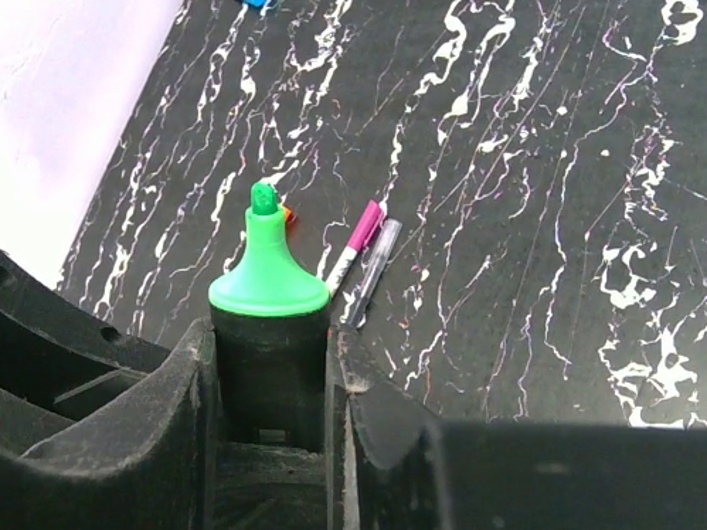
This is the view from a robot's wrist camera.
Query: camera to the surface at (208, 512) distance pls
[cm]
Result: roughly 10.6 cm
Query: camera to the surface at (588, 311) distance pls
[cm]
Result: roughly 39.2 cm
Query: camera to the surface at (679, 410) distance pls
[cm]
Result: roughly 35.0 cm
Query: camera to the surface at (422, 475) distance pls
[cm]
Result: roughly 4.3 cm
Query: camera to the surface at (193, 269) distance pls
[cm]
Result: roughly 57.2 cm
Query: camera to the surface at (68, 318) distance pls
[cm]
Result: roughly 15.6 cm
